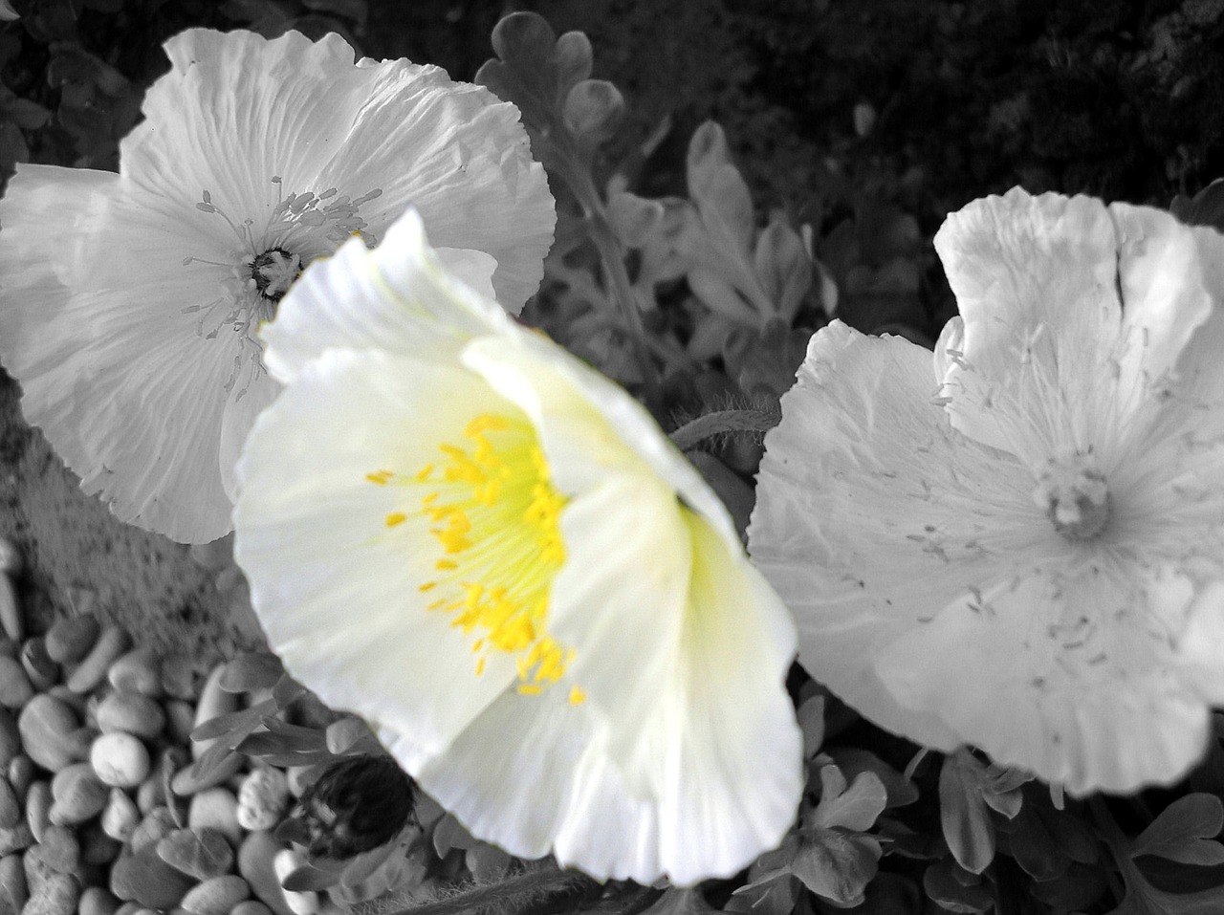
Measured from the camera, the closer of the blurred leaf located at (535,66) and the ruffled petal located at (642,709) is the ruffled petal.
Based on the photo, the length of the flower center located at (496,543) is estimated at 2.7 cm.
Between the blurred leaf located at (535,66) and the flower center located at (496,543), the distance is 9.4 cm.
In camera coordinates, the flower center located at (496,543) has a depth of 17.8 cm.
